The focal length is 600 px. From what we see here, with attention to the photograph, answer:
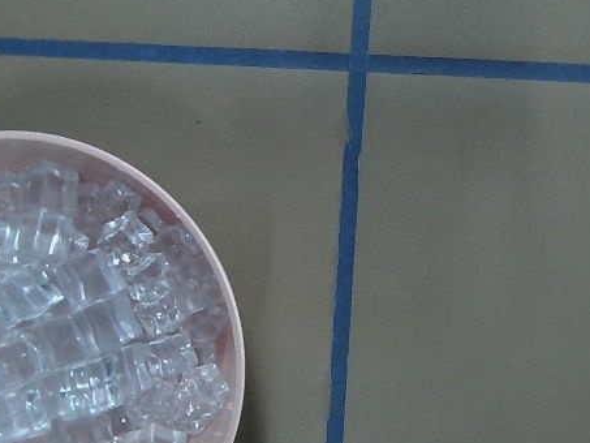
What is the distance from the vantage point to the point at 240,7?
1.150ft

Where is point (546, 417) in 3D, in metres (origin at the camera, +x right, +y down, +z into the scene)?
(0.146, 0.114, 0.340)

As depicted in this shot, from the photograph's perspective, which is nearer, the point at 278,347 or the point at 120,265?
the point at 120,265

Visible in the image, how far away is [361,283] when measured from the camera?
34.8 centimetres

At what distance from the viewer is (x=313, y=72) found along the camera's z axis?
1.141 feet

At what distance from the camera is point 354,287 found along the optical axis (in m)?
0.35

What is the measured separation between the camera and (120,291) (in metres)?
0.30

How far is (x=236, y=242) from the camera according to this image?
352 mm

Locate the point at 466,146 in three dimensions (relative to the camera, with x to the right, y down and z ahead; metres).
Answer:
(0.098, -0.043, 0.341)

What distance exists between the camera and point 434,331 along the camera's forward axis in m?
0.34

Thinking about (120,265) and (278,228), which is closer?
(120,265)

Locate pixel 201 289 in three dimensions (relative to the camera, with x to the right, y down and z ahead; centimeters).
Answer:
(-4.5, 3.3, 29.4)

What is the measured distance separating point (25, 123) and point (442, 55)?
24.5 centimetres

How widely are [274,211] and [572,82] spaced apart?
18.4cm

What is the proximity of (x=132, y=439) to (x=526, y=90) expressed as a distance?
285 mm

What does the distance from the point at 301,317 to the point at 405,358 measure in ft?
0.21

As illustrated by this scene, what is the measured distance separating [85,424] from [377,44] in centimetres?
25.7

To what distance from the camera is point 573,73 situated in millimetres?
336

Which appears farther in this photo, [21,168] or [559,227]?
[559,227]

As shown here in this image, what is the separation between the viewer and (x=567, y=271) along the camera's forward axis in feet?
1.11

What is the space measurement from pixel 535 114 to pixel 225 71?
178 mm
